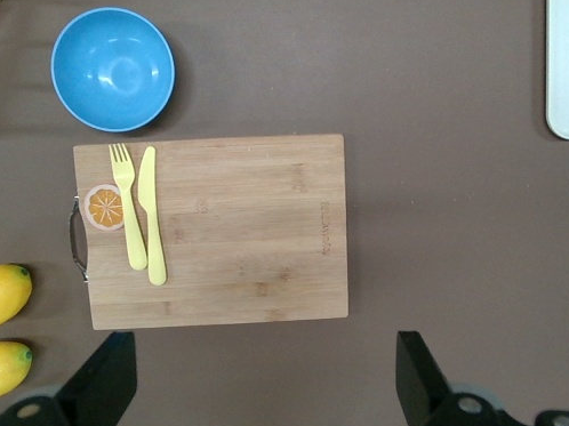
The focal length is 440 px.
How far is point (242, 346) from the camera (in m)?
0.584
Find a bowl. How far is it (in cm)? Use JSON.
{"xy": [112, 65], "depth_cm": 51.8}
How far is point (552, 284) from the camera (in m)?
0.589
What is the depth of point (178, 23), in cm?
53.2
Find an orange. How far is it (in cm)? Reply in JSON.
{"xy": [104, 214], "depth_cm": 54.0}
